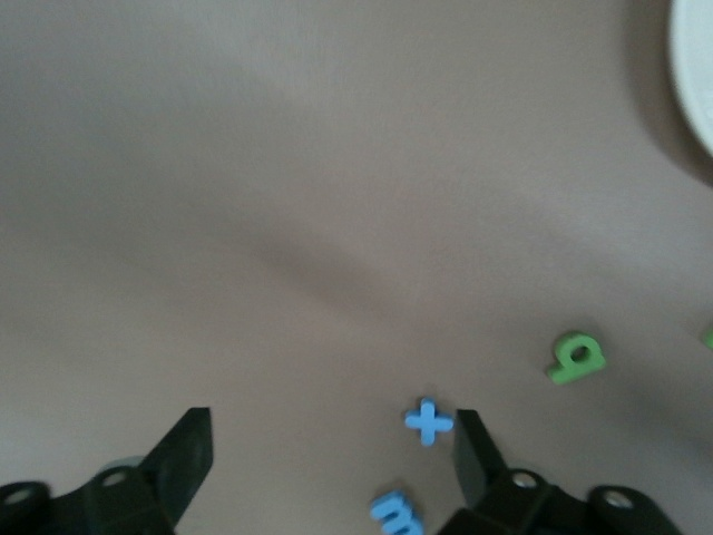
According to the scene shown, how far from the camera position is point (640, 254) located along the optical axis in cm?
24.8

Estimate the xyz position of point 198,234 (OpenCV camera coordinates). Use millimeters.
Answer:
(-102, -24, 272)

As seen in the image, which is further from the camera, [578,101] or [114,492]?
[578,101]

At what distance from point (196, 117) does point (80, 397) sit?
0.212 meters

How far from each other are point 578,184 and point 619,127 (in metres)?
0.036

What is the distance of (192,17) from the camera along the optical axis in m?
0.247

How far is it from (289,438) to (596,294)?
0.713ft

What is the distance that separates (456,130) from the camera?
24.5 cm

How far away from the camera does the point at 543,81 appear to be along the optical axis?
0.772ft

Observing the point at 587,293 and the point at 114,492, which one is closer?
the point at 114,492

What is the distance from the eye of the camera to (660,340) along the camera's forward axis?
257 millimetres

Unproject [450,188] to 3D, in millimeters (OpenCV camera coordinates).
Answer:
(53, -49, 252)

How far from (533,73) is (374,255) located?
0.134 m

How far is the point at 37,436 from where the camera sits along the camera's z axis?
0.313 metres

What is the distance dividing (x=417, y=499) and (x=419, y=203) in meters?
0.200

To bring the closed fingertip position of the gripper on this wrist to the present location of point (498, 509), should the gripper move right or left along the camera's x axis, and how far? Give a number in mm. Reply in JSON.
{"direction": "right", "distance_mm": 41}

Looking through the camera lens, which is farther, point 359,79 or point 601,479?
point 601,479

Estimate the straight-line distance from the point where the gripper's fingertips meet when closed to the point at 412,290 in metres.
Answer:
0.121

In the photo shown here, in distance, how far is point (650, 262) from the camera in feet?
0.816

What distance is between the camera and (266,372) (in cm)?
28.6

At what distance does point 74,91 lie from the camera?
0.262 metres

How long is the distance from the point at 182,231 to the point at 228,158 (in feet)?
0.182

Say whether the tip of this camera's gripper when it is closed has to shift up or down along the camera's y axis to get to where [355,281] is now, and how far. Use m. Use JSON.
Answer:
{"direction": "up", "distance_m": 0.057}

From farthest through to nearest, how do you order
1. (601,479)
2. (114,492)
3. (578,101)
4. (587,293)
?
(601,479)
(587,293)
(578,101)
(114,492)

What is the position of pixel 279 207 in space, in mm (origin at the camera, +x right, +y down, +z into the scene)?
(-49, -39, 264)

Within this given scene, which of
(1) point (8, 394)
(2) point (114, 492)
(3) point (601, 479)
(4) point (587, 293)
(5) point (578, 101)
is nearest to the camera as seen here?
(2) point (114, 492)

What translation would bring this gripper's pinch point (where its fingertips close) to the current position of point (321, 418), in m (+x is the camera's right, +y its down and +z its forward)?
(-0.016, 0.036, 0.124)
